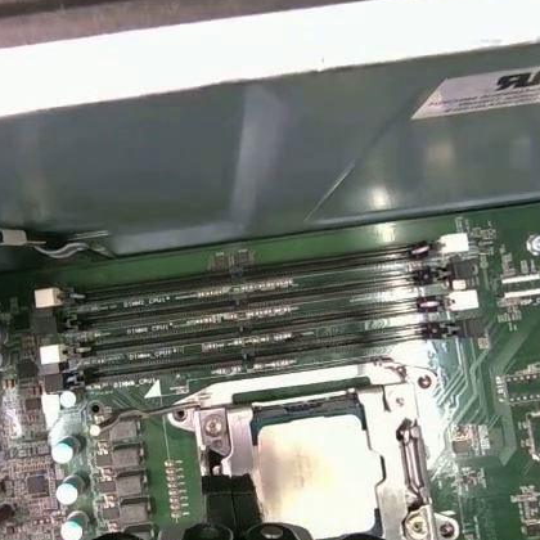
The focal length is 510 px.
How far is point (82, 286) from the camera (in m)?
0.199
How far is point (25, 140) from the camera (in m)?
0.093
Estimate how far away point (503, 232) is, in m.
0.198
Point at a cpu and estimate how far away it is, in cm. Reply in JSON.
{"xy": [318, 466], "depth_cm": 18.5}
